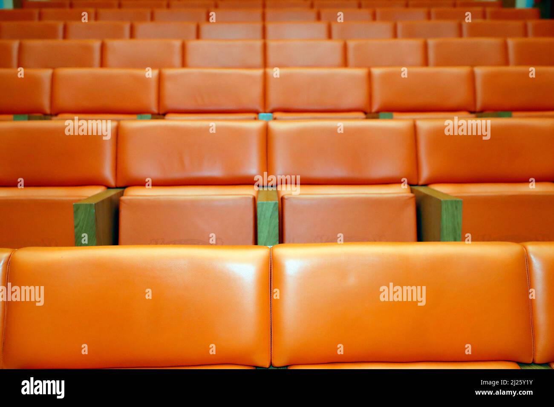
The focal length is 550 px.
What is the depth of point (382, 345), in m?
1.177
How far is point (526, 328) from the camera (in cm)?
119.0
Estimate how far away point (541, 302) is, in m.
1.188
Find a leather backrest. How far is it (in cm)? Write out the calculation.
Position in the image: (402, 326)
Endpoints: (271, 304), (528, 302)
Span in the image = sqrt((528 - 271)^2 + (304 - 302)^2) = 257 px
True span: about 55.0 cm
Depth = focal length * true span / span in the image = 550 * 55.0 / 257 = 117.7 cm
